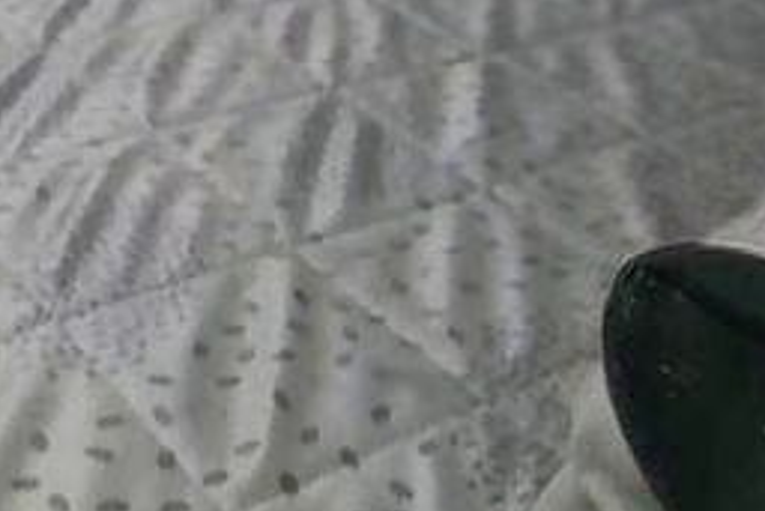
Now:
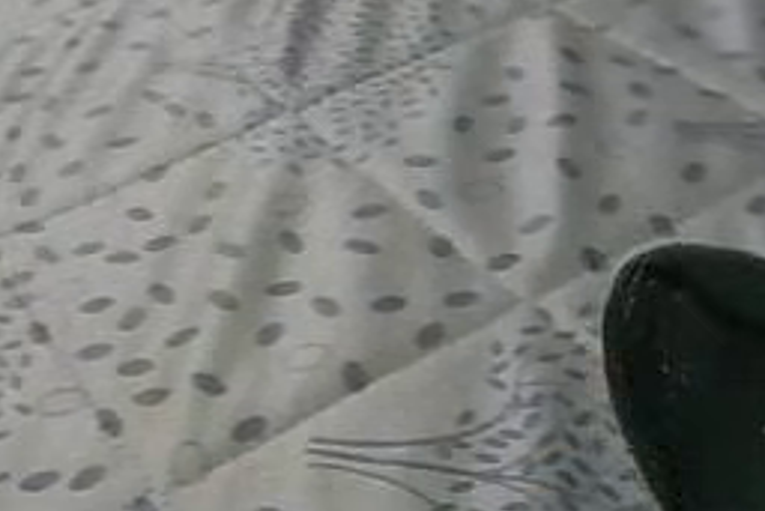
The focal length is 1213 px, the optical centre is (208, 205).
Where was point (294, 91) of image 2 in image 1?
[62, 301]
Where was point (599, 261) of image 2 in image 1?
[292, 486]
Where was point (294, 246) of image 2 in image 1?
[40, 446]
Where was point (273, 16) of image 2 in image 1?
[55, 229]
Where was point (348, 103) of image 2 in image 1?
[107, 318]
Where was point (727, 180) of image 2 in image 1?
[406, 424]
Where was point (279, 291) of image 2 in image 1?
[21, 486]
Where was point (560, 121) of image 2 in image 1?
[282, 356]
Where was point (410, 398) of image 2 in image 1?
out of view
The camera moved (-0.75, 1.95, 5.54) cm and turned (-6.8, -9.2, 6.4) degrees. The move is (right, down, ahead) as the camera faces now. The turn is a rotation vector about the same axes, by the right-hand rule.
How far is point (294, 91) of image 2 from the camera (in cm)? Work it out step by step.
Match in image 1: (62, 301)
Lens distortion: small
Without the rotation = (62, 301) rotated by (6.8, 9.2, -6.4) degrees = (261, 161)
Parallax in y = 161 - 91 = 70 px
Pixels from centre = 161 - 205 = -44 px
Depth = (focal length × move down - pixels from centre × move ahead) / parallax = (1213 × 1.95 - (-44) × 5.54) / 70 = (2365.35 - (-243.76)) / 70 = 2609.11 / 70 = 37.3 cm
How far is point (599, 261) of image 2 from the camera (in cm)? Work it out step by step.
Match in image 1: (292, 486)
Lens distortion: small
Without the rotation = (292, 486) rotated by (6.8, 9.2, -6.4) degrees = (511, 321)
Parallax in x = 511 - 599 = -88 px
Pixels from centre = 511 - 208 = 303 px
Depth = (focal length × move right - pixels from centre × move ahead) / parallax = (1213 × (-0.75) - 303 × 5.54) / (-88) = (-909.75 - 1678.62) / (-88) = -2588.37 / (-88) = 29.4 cm
